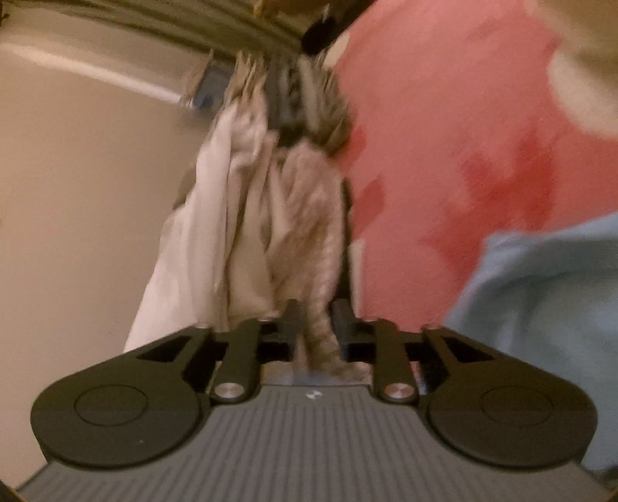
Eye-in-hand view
how far away is pixel (441, 175) from the camera in this shot
In metres, please. Roughly is fine. ~0.21m
Is pixel (410, 172) or is pixel (239, 287) the farther one from the camera? pixel (410, 172)
Compute the norm of the vector from pixel (501, 314) to pixel (441, 175). In metres, please. Roughly is fine. ~0.13m
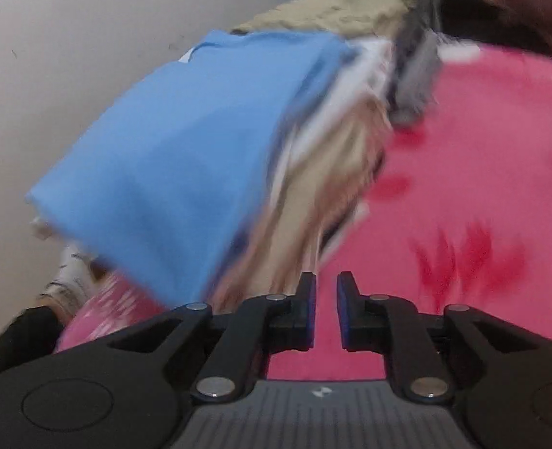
how far away is pixel (156, 35) from the camera in this shot
In metres, please. Roughly is fine. ~1.04m
Is pixel (403, 135) or is pixel (166, 353) the farther one from the camera? pixel (403, 135)
Compute the norm of the vector from pixel (403, 135) to pixel (120, 340). In metres, please. Roughly is fine. ~0.45m
